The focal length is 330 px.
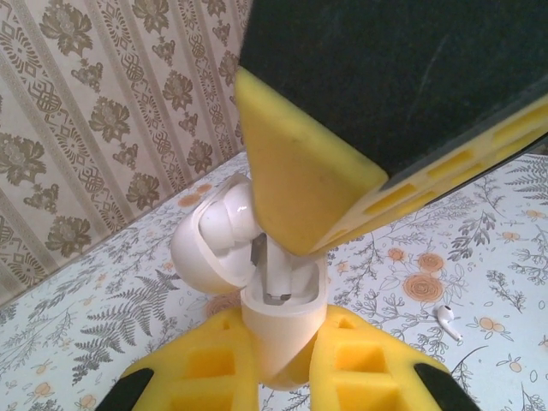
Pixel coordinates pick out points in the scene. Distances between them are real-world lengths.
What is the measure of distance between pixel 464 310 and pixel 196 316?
0.924 feet

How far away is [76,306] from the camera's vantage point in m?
0.423

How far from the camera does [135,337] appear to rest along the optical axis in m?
0.367

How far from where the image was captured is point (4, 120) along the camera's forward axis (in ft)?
1.422

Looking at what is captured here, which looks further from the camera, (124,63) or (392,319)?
(124,63)

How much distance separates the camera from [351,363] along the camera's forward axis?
0.070m

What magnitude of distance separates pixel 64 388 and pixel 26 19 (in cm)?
44.9

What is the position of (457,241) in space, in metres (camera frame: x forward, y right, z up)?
(0.401, 0.219, -0.043)

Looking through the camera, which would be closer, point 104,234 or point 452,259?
point 452,259

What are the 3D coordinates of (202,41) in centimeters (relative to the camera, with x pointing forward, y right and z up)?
(63.4, -14.2, 31.5)

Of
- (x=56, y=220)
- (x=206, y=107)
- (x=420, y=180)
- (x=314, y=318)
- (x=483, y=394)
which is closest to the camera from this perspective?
(x=420, y=180)

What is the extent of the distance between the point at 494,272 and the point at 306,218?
377 mm

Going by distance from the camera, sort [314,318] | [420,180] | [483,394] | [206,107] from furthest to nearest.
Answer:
[206,107]
[483,394]
[314,318]
[420,180]

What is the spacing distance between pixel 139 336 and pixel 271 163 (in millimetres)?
372

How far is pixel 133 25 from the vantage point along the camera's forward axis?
1.738 feet

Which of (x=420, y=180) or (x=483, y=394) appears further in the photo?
(x=483, y=394)

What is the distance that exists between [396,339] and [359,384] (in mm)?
18

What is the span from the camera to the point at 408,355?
0.064m

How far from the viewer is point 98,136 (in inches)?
20.75

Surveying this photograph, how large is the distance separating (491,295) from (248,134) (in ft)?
1.195

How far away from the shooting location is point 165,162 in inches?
24.94

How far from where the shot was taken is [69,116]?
1.607ft

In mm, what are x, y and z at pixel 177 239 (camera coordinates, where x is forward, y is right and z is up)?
(73, -22, -7)
